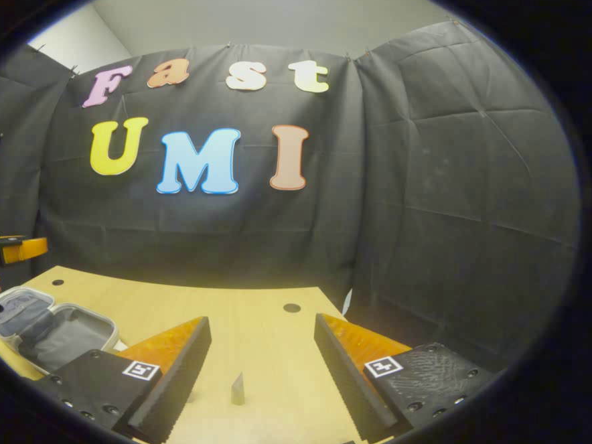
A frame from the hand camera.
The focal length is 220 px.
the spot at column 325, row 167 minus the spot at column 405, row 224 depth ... 0.17 meters.
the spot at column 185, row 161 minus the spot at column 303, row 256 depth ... -0.16 meters.
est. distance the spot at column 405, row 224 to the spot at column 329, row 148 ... 0.49 meters.
